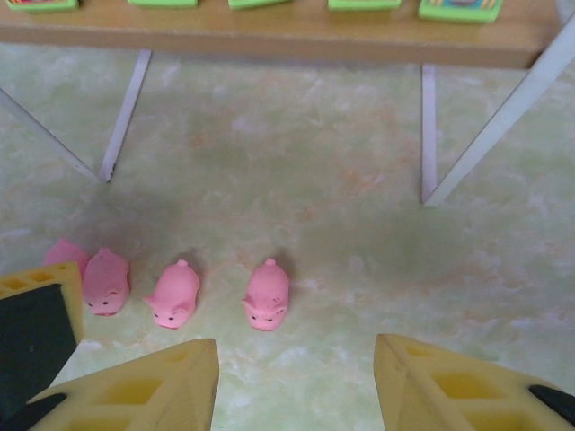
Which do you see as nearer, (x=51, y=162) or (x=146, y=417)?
(x=146, y=417)

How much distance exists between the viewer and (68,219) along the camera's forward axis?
0.299 m

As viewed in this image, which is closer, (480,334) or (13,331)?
(13,331)

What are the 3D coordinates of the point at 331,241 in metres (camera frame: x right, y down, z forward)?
(0.034, 0.021, 0.281)

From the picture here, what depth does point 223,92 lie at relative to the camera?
0.337m

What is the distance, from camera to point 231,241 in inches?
11.24

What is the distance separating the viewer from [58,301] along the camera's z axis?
14.9 centimetres

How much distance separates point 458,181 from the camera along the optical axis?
0.237 m

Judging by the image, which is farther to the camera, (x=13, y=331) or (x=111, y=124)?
(x=111, y=124)

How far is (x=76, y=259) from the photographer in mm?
266

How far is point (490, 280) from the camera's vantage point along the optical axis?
26.4cm

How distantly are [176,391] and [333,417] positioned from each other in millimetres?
211

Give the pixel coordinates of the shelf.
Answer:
(269,40)

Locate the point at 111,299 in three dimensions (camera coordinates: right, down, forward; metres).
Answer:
(-0.130, 0.061, 0.253)

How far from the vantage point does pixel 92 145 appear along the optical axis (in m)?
0.324

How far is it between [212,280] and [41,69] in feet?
0.967

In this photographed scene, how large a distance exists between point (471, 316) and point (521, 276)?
5.2 cm
